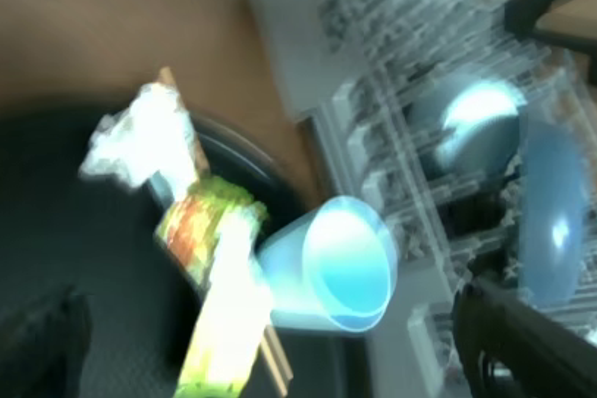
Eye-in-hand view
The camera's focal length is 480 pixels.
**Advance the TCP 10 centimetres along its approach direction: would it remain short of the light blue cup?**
yes

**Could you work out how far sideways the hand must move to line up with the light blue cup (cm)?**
The TCP must translate sideways to align with the light blue cup, by 3.9 centimetres right.

